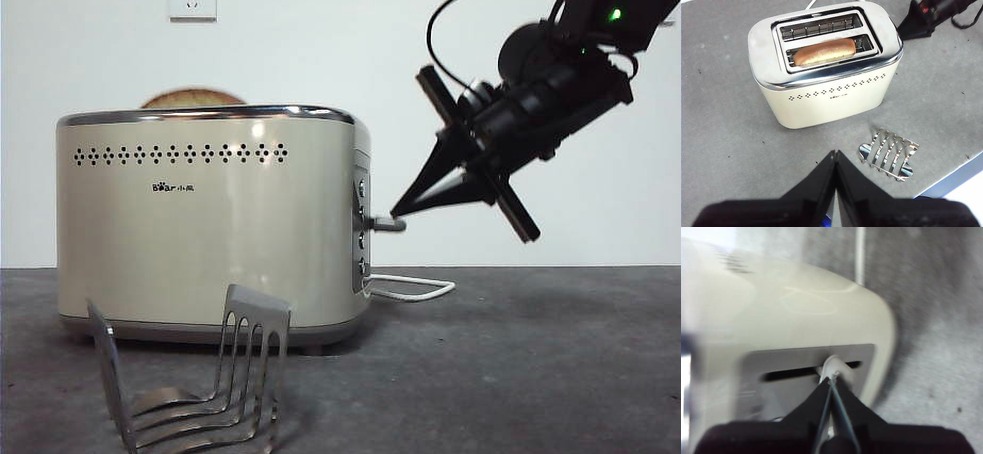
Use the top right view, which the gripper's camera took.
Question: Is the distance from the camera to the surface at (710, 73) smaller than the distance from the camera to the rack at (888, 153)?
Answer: nope

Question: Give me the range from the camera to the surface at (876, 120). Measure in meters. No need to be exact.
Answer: 0.49 meters

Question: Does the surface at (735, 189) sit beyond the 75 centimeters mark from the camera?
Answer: nope

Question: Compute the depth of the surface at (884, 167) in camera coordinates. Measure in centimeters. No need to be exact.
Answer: 45 centimeters

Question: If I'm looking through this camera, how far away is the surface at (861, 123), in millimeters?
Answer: 485 millimeters

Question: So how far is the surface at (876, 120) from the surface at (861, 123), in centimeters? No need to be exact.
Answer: 4 centimeters

